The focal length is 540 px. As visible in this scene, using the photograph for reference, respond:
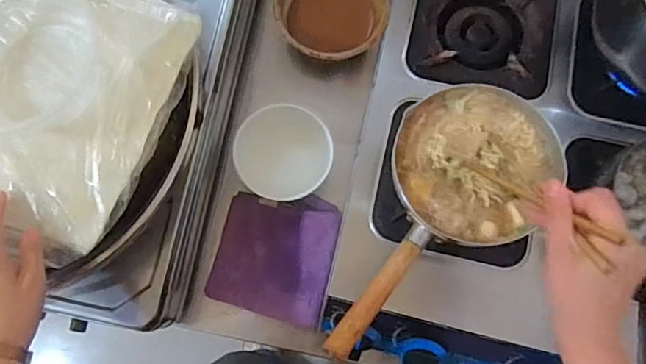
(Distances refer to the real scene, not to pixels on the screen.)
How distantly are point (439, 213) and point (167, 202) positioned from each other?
0.316 meters

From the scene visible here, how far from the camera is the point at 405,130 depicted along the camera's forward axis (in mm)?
627

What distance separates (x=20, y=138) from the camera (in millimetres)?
513

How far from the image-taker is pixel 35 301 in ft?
1.466

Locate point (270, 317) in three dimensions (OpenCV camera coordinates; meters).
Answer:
(-0.073, 0.181, 0.735)

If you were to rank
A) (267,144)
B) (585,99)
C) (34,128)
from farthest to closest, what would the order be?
(267,144) → (585,99) → (34,128)

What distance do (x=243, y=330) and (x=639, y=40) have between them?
0.609 meters

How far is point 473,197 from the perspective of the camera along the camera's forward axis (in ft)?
2.021

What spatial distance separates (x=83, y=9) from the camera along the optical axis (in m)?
0.540

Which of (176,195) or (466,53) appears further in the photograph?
(466,53)

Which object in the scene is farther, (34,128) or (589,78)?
(589,78)

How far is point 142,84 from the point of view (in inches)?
20.35

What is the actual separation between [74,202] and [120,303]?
167mm

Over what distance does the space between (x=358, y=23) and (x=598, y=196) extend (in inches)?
18.62

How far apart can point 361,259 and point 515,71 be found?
31.6 centimetres

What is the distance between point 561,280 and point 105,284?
1.554 ft

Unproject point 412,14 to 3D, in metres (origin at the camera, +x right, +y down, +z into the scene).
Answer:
(0.121, -0.228, 0.736)

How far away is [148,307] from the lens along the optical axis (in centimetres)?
62.1

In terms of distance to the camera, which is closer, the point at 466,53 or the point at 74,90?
the point at 74,90

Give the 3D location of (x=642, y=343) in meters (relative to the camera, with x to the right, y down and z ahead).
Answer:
(0.316, 0.159, 0.575)

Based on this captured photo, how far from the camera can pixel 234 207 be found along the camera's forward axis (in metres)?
0.768

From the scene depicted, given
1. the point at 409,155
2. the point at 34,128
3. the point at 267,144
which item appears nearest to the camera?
the point at 34,128

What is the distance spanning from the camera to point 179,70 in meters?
0.544
